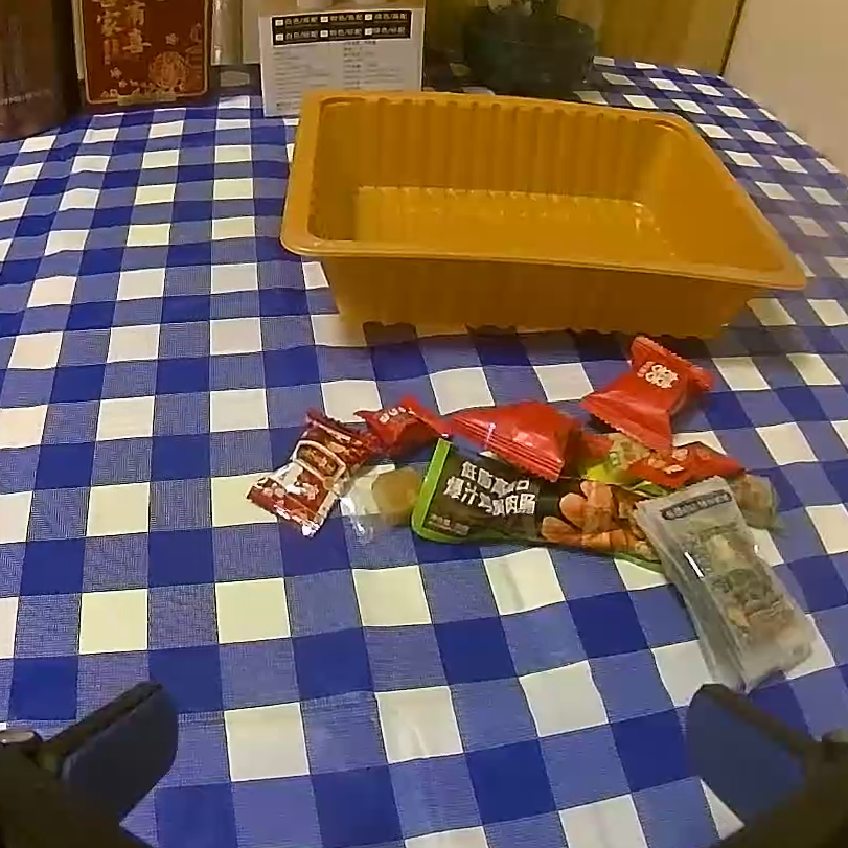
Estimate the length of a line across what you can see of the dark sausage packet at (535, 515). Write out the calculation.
Actual span ~ 10.0 cm
Endpoints: (423, 486), (650, 545)
Apparent span = sqrt((650 - 423)**2 + (545 - 486)**2) = 235 px
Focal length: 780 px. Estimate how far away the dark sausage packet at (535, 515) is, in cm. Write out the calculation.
Depth = focal length * actual span / apparent span = 780 * 10.0 / 235 = 33.2 cm
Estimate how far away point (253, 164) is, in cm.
53.0
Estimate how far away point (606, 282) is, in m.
0.383
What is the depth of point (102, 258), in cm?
43.9
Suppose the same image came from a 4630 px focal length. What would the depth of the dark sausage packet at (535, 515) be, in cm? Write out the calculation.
Depth = focal length * actual span / apparent span = 4630 * 10.0 / 235 = 197.0 cm
